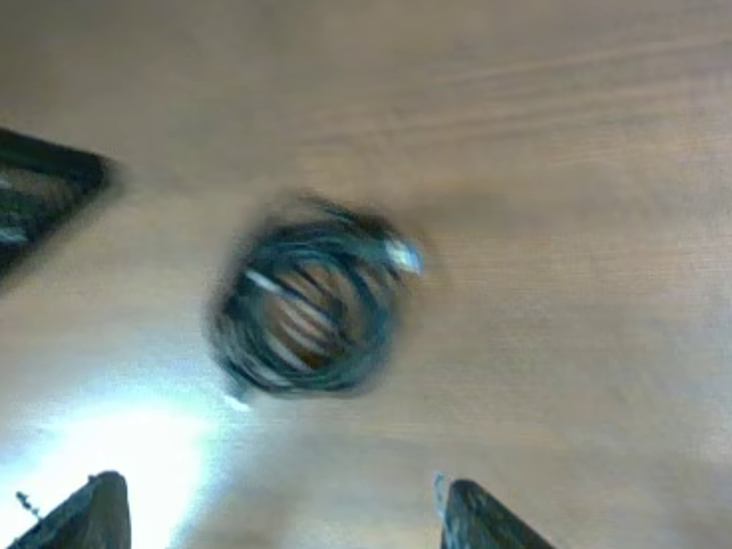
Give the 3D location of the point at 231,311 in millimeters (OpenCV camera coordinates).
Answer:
(-90, 25, 425)

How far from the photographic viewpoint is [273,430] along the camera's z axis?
429 mm

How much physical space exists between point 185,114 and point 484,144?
19.5 cm

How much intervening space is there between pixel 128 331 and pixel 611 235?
32.6 cm

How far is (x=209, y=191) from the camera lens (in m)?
0.419

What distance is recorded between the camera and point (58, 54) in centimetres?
44.6

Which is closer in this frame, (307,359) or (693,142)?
(693,142)

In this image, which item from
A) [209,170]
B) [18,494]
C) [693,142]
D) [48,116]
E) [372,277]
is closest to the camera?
[693,142]

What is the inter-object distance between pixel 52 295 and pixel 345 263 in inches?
9.78

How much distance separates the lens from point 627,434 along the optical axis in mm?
356

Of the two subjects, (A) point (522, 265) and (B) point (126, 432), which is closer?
(A) point (522, 265)

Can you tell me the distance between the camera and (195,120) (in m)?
0.416

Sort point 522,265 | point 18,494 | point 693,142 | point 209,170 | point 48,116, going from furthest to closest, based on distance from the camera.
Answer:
point 18,494 → point 48,116 → point 209,170 → point 522,265 → point 693,142

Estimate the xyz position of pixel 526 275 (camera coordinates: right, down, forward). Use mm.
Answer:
(85, 0, 361)

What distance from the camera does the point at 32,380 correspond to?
50.1 cm

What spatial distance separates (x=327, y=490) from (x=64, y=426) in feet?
0.752

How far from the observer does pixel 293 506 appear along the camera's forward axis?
43.2cm

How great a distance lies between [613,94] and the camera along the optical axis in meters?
0.334

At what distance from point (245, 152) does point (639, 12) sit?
0.749 ft

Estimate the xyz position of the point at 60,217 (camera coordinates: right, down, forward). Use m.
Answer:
(-0.119, -0.022, 0.240)

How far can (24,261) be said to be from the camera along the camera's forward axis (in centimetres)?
22.7

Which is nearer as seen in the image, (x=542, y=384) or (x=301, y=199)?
(x=542, y=384)

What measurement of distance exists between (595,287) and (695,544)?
142mm
